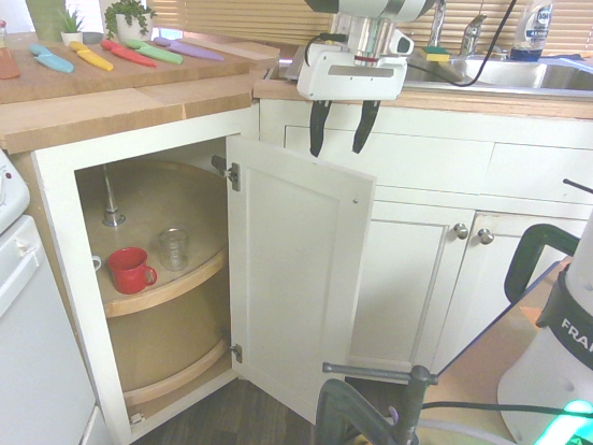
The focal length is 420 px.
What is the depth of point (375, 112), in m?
0.715
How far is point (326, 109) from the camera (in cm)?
65.7
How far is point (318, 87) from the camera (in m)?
0.622
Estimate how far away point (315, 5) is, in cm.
51.9
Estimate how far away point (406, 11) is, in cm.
51.8
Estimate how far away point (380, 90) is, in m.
0.689
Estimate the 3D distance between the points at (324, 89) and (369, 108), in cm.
11.5
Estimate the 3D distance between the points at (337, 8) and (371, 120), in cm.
24.4
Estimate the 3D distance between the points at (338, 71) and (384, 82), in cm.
9.9
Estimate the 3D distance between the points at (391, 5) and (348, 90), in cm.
16.1
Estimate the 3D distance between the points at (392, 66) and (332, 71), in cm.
12.2
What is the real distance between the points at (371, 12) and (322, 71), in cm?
11.2
